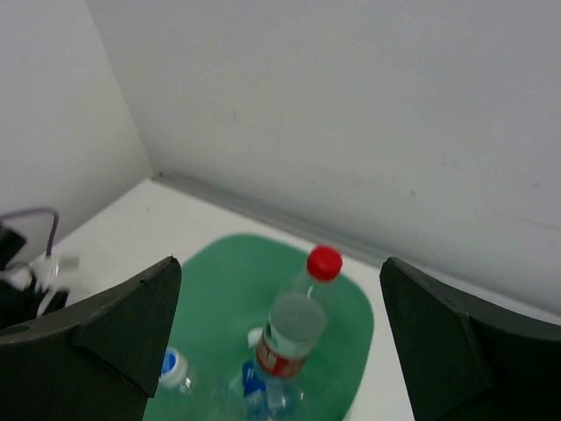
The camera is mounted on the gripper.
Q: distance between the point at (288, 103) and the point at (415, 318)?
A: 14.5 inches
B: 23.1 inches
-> B: 23.1 inches
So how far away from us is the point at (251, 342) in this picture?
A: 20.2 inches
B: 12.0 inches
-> A: 20.2 inches
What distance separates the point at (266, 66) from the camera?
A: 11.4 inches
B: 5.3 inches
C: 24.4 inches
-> C: 24.4 inches
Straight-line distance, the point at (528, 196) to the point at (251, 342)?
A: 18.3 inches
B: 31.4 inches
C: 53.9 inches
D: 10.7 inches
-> A: 18.3 inches
